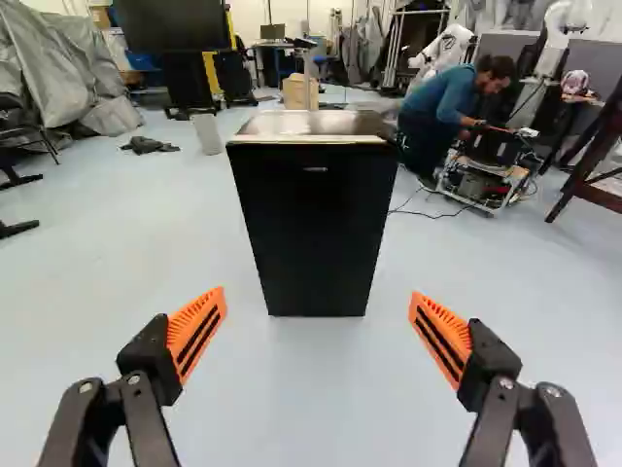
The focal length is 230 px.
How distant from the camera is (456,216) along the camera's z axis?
1718mm

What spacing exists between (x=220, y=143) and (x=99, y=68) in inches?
83.37

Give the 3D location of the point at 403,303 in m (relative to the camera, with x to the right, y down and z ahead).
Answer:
(0.404, 0.290, 1.136)

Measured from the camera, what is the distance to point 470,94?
162.6 cm

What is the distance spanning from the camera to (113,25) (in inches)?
130.34

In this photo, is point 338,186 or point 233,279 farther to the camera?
point 233,279

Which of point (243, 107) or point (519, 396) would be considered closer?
point (519, 396)

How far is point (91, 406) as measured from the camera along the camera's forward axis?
90 millimetres

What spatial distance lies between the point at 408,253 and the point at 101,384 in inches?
57.25

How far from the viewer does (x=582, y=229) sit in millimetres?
1616

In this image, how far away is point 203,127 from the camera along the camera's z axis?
95.37 inches

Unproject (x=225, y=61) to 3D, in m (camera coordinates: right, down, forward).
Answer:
(-1.714, -3.267, 4.092)

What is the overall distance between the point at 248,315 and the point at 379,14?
27.337 ft

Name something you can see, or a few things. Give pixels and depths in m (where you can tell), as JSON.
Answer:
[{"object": "floor", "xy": [118, 254], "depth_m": 1.391}, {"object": "closed fridge", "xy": [313, 147], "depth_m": 0.584}, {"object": "door", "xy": [313, 233], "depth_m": 0.754}, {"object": "box", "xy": [300, 93]}]

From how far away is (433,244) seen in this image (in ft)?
4.84

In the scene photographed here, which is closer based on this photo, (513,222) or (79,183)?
(513,222)

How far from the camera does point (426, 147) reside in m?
1.93

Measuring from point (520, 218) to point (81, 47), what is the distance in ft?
15.37
